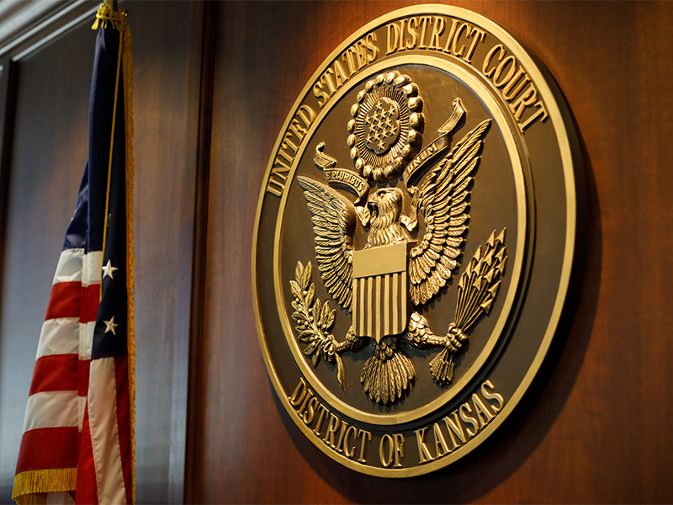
the spot at <278, 311> camera range:
1.97 m.
the circular seal located at <414, 241> ↔ the olive branch located at <313, 320> distance:
0.29 m.
the eagle wing located at <443, 217> ↔ the shield on eagle's chest located at <379, 290> distance:
0.18 m.
camera depth of the olive branch:
1.88 m.
